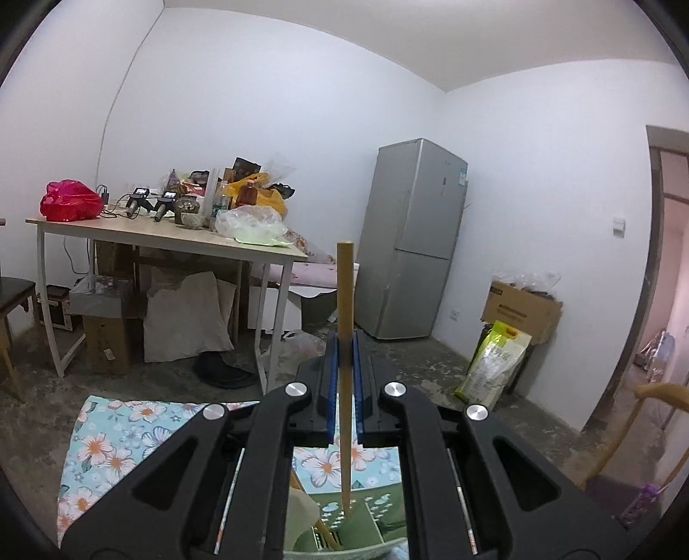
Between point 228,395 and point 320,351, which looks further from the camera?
point 320,351

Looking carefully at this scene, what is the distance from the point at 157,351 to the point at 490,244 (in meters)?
2.391

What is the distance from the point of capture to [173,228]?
900 millimetres

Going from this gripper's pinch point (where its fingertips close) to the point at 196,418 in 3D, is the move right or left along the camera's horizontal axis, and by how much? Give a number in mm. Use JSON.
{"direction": "left", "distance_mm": 44}

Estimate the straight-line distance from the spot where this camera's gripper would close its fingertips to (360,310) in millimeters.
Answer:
2167

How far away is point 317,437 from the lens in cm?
6.6

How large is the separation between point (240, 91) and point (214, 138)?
459mm

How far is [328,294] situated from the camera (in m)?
2.104

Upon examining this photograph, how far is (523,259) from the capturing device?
1.643 meters

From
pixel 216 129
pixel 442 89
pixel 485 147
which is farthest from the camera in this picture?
pixel 442 89

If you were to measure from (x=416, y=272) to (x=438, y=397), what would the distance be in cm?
99.6

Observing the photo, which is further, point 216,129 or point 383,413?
point 216,129

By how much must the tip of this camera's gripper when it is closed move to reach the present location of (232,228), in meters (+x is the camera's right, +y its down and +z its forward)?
(-0.423, -0.204, 0.780)

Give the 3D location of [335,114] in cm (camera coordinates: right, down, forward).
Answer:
(-9.4, -141.1, 203.9)

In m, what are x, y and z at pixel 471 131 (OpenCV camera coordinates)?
(1.220, -1.388, 2.095)

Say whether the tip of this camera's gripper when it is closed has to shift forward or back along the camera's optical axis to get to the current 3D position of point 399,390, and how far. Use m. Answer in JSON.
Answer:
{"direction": "back", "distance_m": 0.052}

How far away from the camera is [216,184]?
46.96 inches

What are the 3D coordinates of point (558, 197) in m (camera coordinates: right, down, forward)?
(1.514, -0.546, 1.381)

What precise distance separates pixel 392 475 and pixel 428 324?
2077 mm

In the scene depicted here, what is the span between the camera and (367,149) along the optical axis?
224.2cm

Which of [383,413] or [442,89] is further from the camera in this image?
[442,89]

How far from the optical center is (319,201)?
2184 millimetres

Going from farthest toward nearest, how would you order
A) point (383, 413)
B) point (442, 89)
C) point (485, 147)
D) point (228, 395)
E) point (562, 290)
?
point (442, 89) → point (485, 147) → point (562, 290) → point (228, 395) → point (383, 413)

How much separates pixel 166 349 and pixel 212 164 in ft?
4.596

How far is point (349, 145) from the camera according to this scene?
2165mm

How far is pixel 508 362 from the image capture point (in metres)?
1.225

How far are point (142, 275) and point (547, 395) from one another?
2.735m
